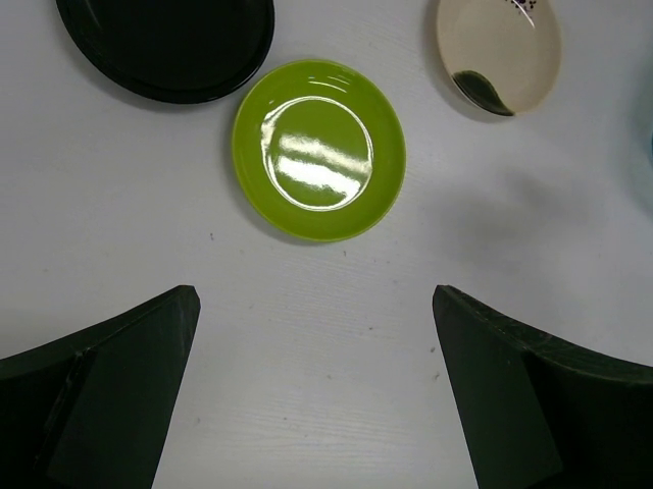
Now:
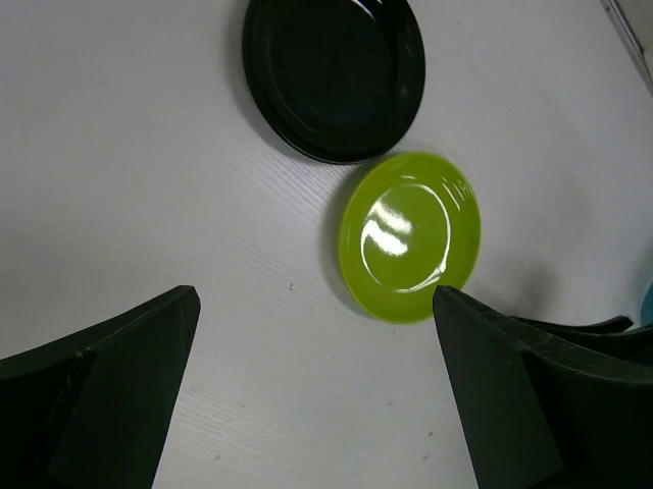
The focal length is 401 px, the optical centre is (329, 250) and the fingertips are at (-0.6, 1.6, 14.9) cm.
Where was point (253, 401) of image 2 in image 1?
[216, 359]
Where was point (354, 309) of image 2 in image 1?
[290, 241]
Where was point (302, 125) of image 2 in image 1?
[161, 77]
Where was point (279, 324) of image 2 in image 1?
[213, 276]
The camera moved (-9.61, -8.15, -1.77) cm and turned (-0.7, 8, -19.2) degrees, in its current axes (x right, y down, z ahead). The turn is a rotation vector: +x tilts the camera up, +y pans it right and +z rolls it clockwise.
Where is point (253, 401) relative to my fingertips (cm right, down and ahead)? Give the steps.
In image 1: (216, 359)
Lens distortion: small
With the camera's turn undone = (216, 359) rotated by (0.7, -8, 19.2) degrees = (123, 305)
Shift in x = 123 - 253 = -130 px
Pixels from centre = 123 - 329 = -206 px
Depth = (focal length · move right - pixels from centre · move ahead) / shift = (401 · (-9.61) - (-206) · (-1.77)) / (-130) = (-3853.61 - 364.62) / (-130) = -4218.23 / (-130) = 32.4 cm
Right of the camera ≈ -6.2 cm
Down from the camera ≈ 12.4 cm
From the fingertips = (right, down, depth) - fingertips = (-6.2, 12.4, 32.4) - (-0.6, 1.6, 14.9) = (-5.6, 10.8, 17.5) cm
Between the fingers? no
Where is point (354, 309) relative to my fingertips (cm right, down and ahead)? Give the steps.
In image 1: (290, 241)
Lens distortion: small
With the camera's turn undone = (290, 241) rotated by (0.7, -8, 19.2) degrees = (239, 214)
Shift in x = 239 - 354 = -115 px
Pixels from centre = 239 - 329 = -90 px
Depth = (focal length · move right - pixels from centre · move ahead) / shift = (401 · (-9.61) - (-90) · (-1.77)) / (-115) = (-3853.61 - 159.3) / (-115) = -4012.91 / (-115) = 34.9 cm
Right of the camera = (x - centre x) · depth / focal length = (354 - 329) · 34.9 / 401 = 2.2 cm
Down from the camera = (y - centre y) · depth / focal length = (309 - 250) · 34.9 / 401 = 5.1 cm
From the fingertips = (right, down, depth) - fingertips = (2.2, 5.1, 34.9) - (-0.6, 1.6, 14.9) = (2.8, 3.5, 20.0) cm
Between the fingers? no
